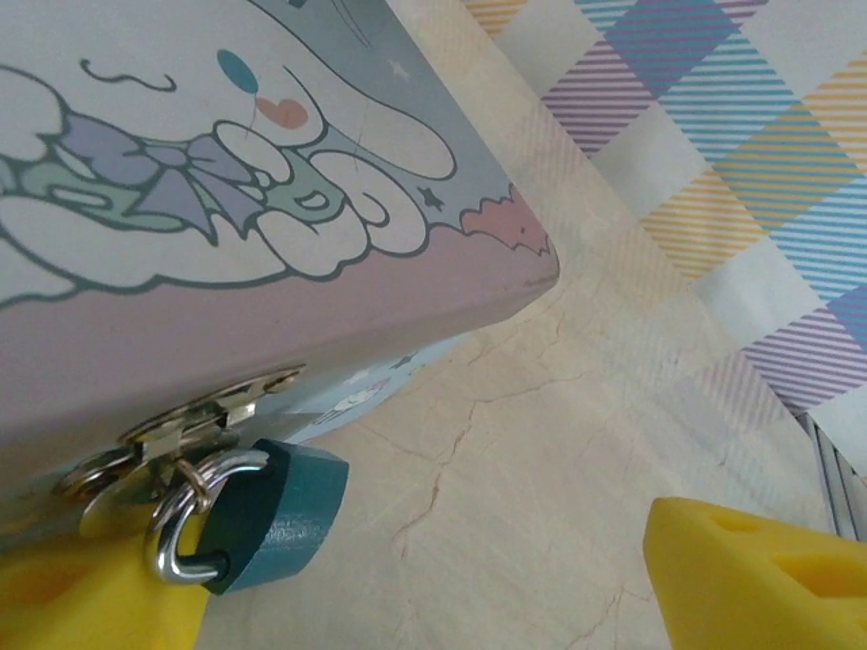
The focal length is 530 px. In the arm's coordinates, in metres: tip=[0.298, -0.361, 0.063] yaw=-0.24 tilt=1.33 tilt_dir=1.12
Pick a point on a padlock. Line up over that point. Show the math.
Padlock: pixel (278, 515)
Spot straight below the gripper: (301, 599)
Error right in the image ≈ -0.027 m
Error up in the image ≈ -0.004 m
Image right, in the arm's axes = (cos(yaw), sin(yaw)) = (cos(-0.24), sin(-0.24)) = (0.971, -0.238)
Image up, in the arm's axes = (-sin(yaw), cos(yaw)) = (0.238, 0.971)
Move = error right × image right + error up × image up = -0.027 × (0.971, -0.238) + (-0.004) × (0.238, 0.971) = (-0.027, 0.003) m
New position = tip + move = (0.298, -0.361) + (-0.027, 0.003) = (0.271, -0.358) m
Distance to move = √((-0.027)² + 0.003²) = 0.027 m
Already lined up (within 0.02 m)? 0.027 ≥ 0.02, so no
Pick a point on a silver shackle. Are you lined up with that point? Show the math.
Silver shackle: pixel (183, 522)
Spot straight below the gripper: (301, 599)
Error right in the image ≈ -0.039 m
Error up in the image ≈ -0.009 m (measured in the arm's xy plane; from this camera angle, the point appears above the landing spot)
Image right, in the arm's axes = (cos(yaw), sin(yaw)) = (cos(-0.24), sin(-0.24)) = (0.971, -0.238)
Image up, in the arm's axes = (-sin(yaw), cos(yaw)) = (0.238, 0.971)
Move = error right × image right + error up × image up = -0.039 × (0.971, -0.238) + (-0.009) × (0.238, 0.971) = (-0.040, 0.001) m
New position = tip + move = (0.298, -0.361) + (-0.040, 0.001) = (0.258, -0.360) m
Distance to move = √((-0.040)² + 0.001²) = 0.040 m
Lined up (within 0.02 m)? 0.040 ≥ 0.02, so no
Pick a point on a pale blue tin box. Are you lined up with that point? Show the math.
Pale blue tin box: pixel (258, 176)
Spot straight below the gripper: (301, 599)
Error right in the image ≈ -0.053 m
Error up in the image ≈ 0.021 m
Image right, in the arm's axes = (cos(yaw), sin(yaw)) = (cos(-0.24), sin(-0.24)) = (0.971, -0.238)
Image up, in the arm's axes = (-sin(yaw), cos(yaw)) = (0.238, 0.971)
Move = error right × image right + error up × image up = -0.053 × (0.971, -0.238) + 0.021 × (0.238, 0.971) = (-0.046, 0.033) m
New position = tip + move = (0.298, -0.361) + (-0.046, 0.033) = (0.252, -0.328) m
Distance to move = √((-0.046)² + 0.033²) = 0.057 m
Lined up (within 0.02 m)? 0.057 ≥ 0.02, so no
